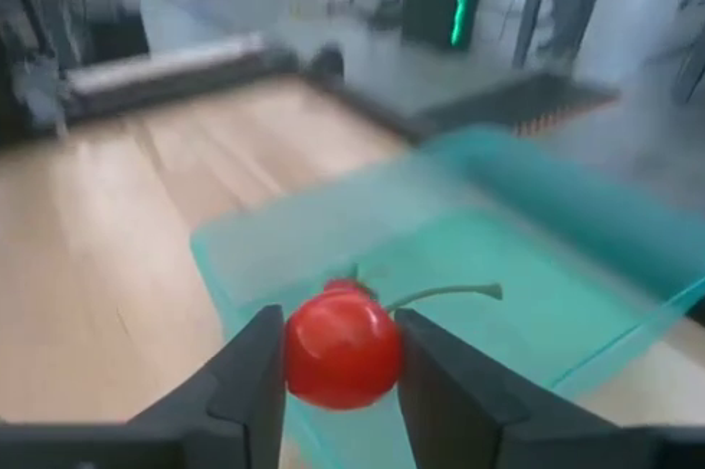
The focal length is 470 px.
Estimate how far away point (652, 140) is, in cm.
217.7
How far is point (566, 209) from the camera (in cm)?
35.0
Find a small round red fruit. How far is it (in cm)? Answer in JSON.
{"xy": [344, 347], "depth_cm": 9.2}
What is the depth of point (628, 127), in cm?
229.1
